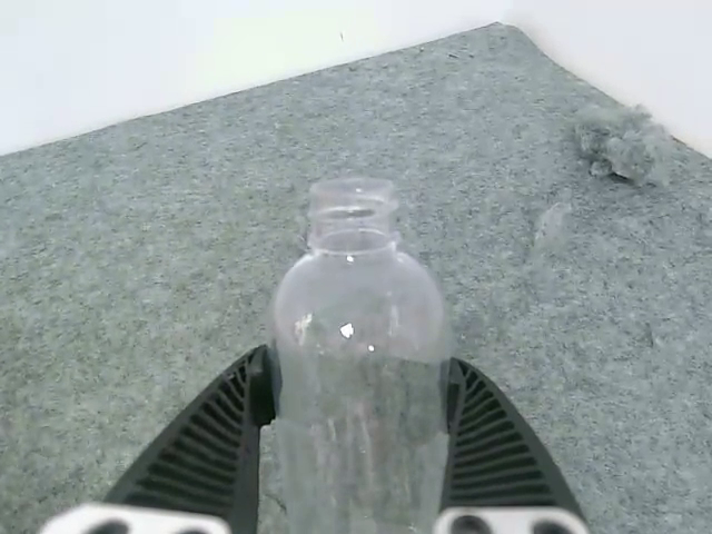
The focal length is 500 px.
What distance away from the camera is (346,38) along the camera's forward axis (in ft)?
1.435

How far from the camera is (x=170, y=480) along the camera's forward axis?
0.086 metres

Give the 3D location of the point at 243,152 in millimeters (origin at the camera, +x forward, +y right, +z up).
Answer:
(376, -92, 86)

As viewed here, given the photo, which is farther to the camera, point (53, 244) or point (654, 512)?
point (53, 244)

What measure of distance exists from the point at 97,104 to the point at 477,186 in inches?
11.77

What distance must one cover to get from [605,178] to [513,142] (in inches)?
2.71

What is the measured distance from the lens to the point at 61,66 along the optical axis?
1.203 feet

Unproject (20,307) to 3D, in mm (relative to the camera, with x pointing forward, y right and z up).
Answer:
(304, -209, -24)

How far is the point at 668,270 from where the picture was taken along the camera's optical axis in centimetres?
29.6

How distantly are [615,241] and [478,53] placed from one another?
0.221 metres

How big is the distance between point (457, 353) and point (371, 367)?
0.153 meters

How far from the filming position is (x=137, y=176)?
365 millimetres

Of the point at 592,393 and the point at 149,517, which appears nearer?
the point at 149,517

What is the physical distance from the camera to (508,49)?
1.456 feet

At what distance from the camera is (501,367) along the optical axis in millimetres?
265

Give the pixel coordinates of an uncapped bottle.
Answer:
[358, 302]

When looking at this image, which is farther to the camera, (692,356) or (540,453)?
(692,356)

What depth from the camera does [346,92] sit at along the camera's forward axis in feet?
1.360
